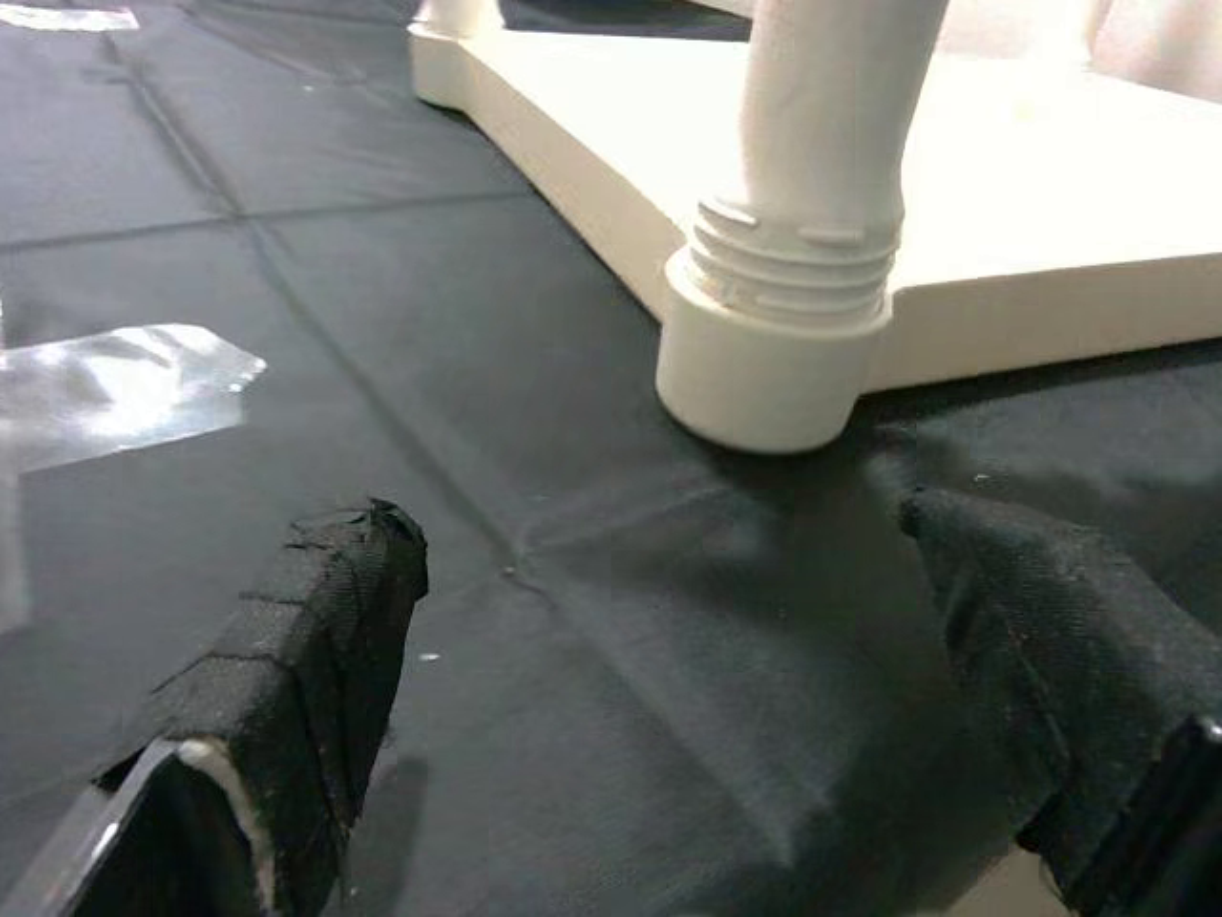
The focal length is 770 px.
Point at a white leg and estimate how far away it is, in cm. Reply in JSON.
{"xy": [778, 316], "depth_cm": 17.3}
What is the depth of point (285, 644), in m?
0.067
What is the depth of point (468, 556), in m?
0.155
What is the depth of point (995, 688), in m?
0.080
